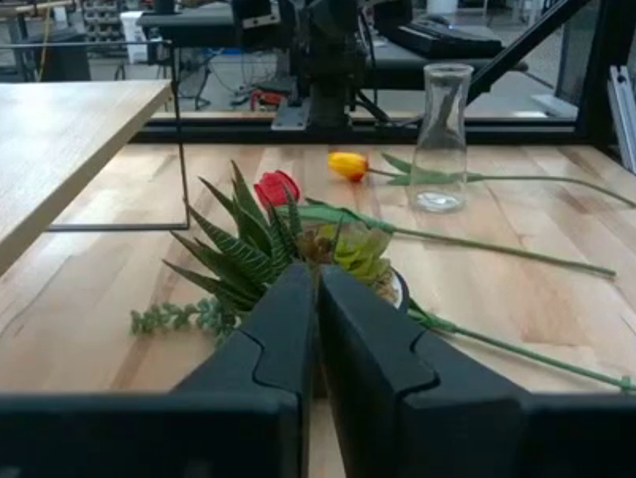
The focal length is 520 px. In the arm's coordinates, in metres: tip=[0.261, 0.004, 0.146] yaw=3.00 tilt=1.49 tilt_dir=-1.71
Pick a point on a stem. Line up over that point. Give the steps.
Stem: at (590, 269)
Spot straight below the gripper: below the image
Gap right in the image ≈ 0.266 m
Gap up in the image ≈ 0.293 m
Image right, in the arm's axes = (cos(yaw), sin(yaw)) = (cos(3.00), sin(3.00)) = (-0.990, 0.141)
Image up, in the arm's axes = (-sin(yaw), cos(yaw)) = (-0.141, -0.990)
Move = gap right × image right + gap up × image up = 0.266 × (-0.990, 0.141) + 0.293 × (-0.141, -0.990) = (-0.305, -0.253) m
Target = tip + move = (0.261, 0.004) + (-0.305, -0.253) = (-0.044, -0.249) m
Length of the move = √((-0.305)² + (-0.253)²) = 0.396 m
Lined up before the move (within 0.02 m)? 0.396 ≥ 0.02, so no
